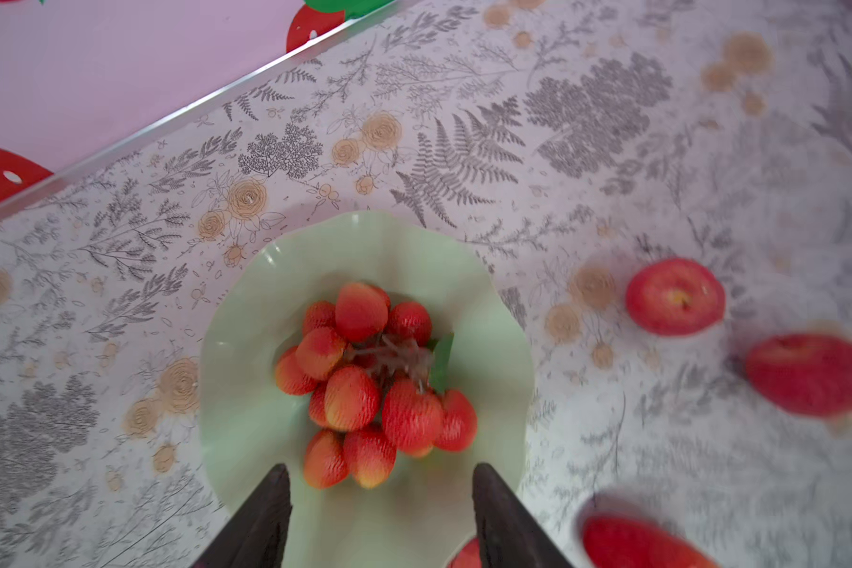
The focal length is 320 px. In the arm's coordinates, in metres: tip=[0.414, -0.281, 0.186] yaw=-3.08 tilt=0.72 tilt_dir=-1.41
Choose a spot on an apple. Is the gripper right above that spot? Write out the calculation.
Apple: pixel (675, 298)
Where the gripper would land: (395, 432)
Offset right in the picture ~ 0.196 m
Offset up in the picture ~ 0.079 m
Picture right, in the arm's axes = (cos(yaw), sin(yaw)) = (cos(-3.08), sin(-3.08)) = (-0.998, -0.062)
Picture up, in the arm's axes = (-sin(yaw), cos(yaw)) = (0.062, -0.998)
Move = offset right * picture right + offset up * picture up = 0.196 * (-0.998, -0.062) + 0.079 * (0.062, -0.998) = (-0.191, -0.091) m
New position = tip + move = (0.414, -0.281) + (-0.191, -0.091) = (0.223, -0.372) m
Length of the move = sqrt((-0.191)**2 + (-0.091)**2) = 0.212 m
Lined up (within 0.02 m)? 0.212 >= 0.02, so no
